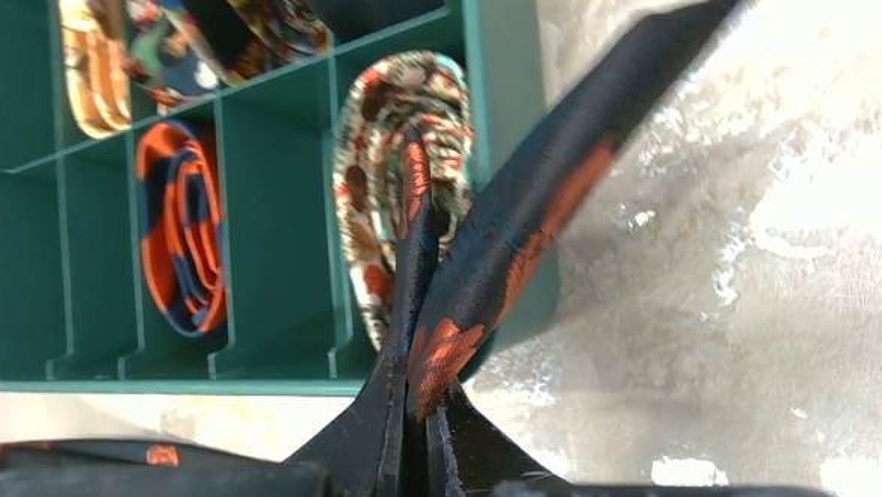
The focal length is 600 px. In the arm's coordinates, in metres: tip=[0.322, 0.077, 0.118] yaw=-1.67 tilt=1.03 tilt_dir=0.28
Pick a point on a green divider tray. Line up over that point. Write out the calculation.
Green divider tray: at (85, 290)
Going straight down, the gripper lands at: (553, 351)
Gap right in the picture ≈ -0.226 m
Gap up in the picture ≈ 0.029 m
Picture right, in the arm's axes = (cos(yaw), sin(yaw)) = (cos(-1.67), sin(-1.67)) = (-0.099, -0.995)
Picture up, in the arm's axes = (-sin(yaw), cos(yaw)) = (0.995, -0.099)
Move = gap right × picture right + gap up × picture up = -0.226 × (-0.099, -0.995) + 0.029 × (0.995, -0.099) = (0.051, 0.222) m
Target = tip + move = (0.322, 0.077) + (0.051, 0.222) = (0.373, 0.299) m
Distance to move = √(0.051² + 0.222²) = 0.228 m
Already lined up (within 0.02 m)? 0.228 ≥ 0.02, so no
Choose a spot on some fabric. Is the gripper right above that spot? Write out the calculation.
Fabric: at (178, 210)
Going straight down, the gripper lands at: (553, 351)
Gap right in the picture ≈ -0.161 m
Gap up in the picture ≈ 0.064 m
Picture right, in the arm's axes = (cos(yaw), sin(yaw)) = (cos(-1.67), sin(-1.67)) = (-0.099, -0.995)
Picture up, in the arm's axes = (-sin(yaw), cos(yaw)) = (0.995, -0.099)
Move = gap right × picture right + gap up × picture up = -0.161 × (-0.099, -0.995) + 0.064 × (0.995, -0.099) = (0.080, 0.154) m
Target = tip + move = (0.322, 0.077) + (0.080, 0.154) = (0.402, 0.231) m
Distance to move = √(0.080² + 0.154²) = 0.174 m
Lined up (within 0.02 m)? 0.174 ≥ 0.02, so no
